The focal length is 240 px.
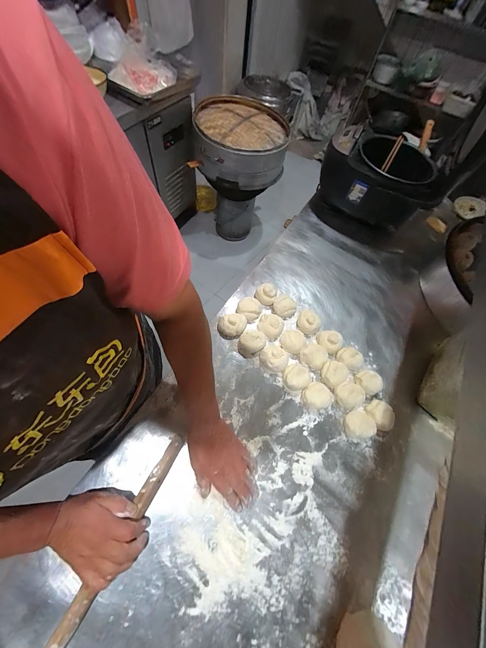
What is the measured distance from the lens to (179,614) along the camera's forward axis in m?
0.353

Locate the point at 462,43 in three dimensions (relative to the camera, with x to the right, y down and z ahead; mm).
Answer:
(510, -654, 551)

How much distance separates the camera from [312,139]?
7.519 ft

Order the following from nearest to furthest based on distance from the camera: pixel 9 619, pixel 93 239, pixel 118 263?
1. pixel 93 239
2. pixel 118 263
3. pixel 9 619

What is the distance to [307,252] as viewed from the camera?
69.2 centimetres

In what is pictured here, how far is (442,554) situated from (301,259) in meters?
0.659

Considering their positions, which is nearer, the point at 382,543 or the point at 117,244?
the point at 117,244

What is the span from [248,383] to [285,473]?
18.0cm

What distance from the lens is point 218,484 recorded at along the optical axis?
40.2 cm

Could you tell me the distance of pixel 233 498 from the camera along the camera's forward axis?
402 millimetres

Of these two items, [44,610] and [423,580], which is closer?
[44,610]

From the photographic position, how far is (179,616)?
0.352 m

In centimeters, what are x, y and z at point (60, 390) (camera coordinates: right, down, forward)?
(-16.3, 5.9, 21.1)

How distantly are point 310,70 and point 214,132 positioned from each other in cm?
123.8

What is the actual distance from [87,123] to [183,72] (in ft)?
3.553

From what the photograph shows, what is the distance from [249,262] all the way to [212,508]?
141.7cm

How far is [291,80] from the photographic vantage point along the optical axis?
5.247ft

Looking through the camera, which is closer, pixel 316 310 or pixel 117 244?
pixel 117 244

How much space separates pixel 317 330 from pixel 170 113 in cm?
114.7

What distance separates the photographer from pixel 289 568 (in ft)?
1.266

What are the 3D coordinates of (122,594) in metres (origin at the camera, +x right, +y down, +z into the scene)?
(-0.182, 0.409, 0.357)

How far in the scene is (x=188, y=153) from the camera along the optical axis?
3.631ft

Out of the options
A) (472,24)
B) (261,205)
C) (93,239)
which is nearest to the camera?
(93,239)
